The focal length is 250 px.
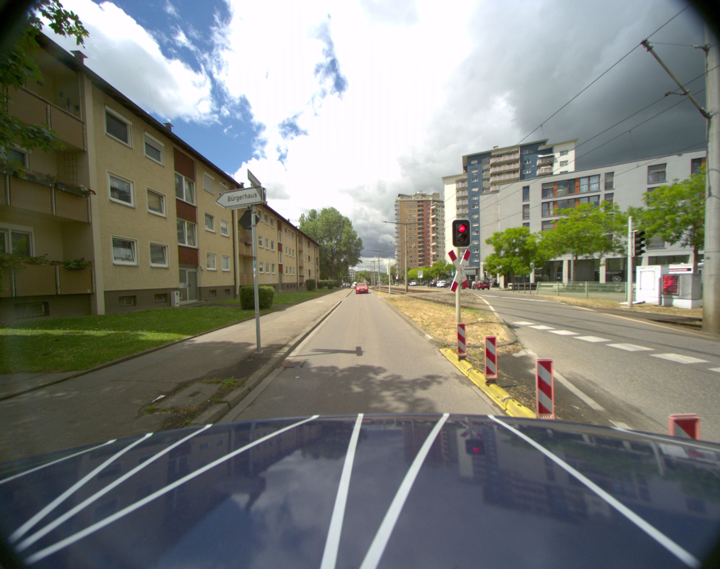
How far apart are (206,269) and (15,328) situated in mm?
10296

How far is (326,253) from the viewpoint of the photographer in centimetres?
6519

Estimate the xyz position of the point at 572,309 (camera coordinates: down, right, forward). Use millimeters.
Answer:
(1108, 10342, 12382)

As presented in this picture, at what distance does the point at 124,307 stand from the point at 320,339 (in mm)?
10324

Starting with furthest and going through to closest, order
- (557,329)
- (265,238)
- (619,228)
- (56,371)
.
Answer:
(265,238) > (619,228) > (557,329) > (56,371)

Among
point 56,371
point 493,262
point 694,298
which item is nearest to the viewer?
point 56,371

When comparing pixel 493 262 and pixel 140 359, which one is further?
pixel 493 262

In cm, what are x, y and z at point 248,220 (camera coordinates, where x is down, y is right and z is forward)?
(-137, -232, 520)

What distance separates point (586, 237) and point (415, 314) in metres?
21.9

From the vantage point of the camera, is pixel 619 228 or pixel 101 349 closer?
pixel 101 349

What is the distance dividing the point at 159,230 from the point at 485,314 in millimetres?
17095

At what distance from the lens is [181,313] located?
11.9 m

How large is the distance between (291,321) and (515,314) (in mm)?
9833

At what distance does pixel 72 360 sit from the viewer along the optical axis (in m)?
5.01

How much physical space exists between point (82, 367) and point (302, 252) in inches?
1610

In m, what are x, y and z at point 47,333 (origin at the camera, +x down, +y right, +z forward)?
(1.26, -8.53, 6.86)

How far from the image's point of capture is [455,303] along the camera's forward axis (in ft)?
53.9

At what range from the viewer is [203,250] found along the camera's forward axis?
1705 cm

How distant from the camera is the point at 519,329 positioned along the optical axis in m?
7.94

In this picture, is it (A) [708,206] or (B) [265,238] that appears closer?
(A) [708,206]

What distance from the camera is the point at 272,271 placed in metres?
29.6

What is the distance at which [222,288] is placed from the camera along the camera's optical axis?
19.3m

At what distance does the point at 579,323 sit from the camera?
8781 millimetres
